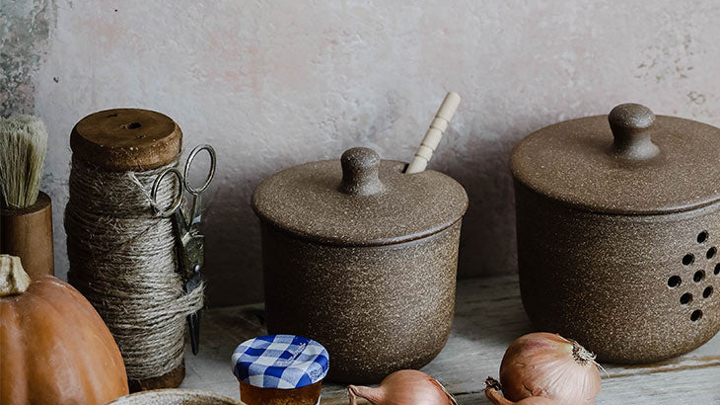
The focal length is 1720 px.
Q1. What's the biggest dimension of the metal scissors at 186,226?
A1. ~9.9 cm

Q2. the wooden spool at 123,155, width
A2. ~4.9 cm

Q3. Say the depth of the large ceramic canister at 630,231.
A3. ~86.9 cm

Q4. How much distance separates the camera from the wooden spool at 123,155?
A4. ~81.7 cm

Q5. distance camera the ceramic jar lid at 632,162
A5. ~90.2 cm

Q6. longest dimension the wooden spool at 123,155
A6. ~13.6 cm

